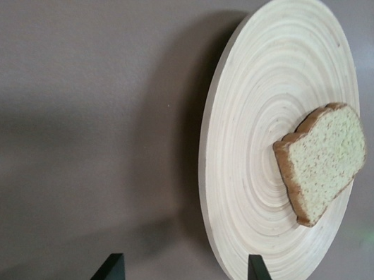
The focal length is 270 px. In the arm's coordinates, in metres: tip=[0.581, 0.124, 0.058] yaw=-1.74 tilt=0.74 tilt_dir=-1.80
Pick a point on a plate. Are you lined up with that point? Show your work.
Plate: pixel (258, 141)
Where the gripper would land if lowered straight down: (135, 246)
Gap right in the image ~ 0.137 m
Gap up in the image ~ 0.076 m
Image right, in the arm's axes = (cos(yaw), sin(yaw)) = (cos(-1.74), sin(-1.74)) = (-0.168, -0.986)
Image up, in the arm's axes = (-sin(yaw), cos(yaw)) = (0.986, -0.168)
Move = gap right * image right + gap up * image up = 0.137 * (-0.168, -0.986) + 0.076 * (0.986, -0.168) = (0.052, -0.148) m
Target = tip + move = (0.581, 0.124) + (0.052, -0.148) = (0.633, -0.024) m
Distance to move = sqrt(0.052**2 + (-0.148)**2) = 0.157 m
Lined up (within 0.02 m)? 0.157 >= 0.02, so no
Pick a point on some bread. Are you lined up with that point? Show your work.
Bread: pixel (323, 162)
Where the gripper would land if lowered straight down: (135, 246)
Gap right in the image ~ 0.237 m
Gap up in the image ~ 0.049 m
Image right, in the arm's axes = (cos(yaw), sin(yaw)) = (cos(-1.74), sin(-1.74)) = (-0.168, -0.986)
Image up, in the arm's axes = (-sin(yaw), cos(yaw)) = (0.986, -0.168)
Move = gap right * image right + gap up * image up = 0.237 * (-0.168, -0.986) + 0.049 * (0.986, -0.168) = (0.008, -0.242) m
Target = tip + move = (0.581, 0.124) + (0.008, -0.242) = (0.589, -0.118) m
Distance to move = sqrt(0.008**2 + (-0.242)**2) = 0.242 m
Lined up (within 0.02 m)? 0.242 >= 0.02, so no
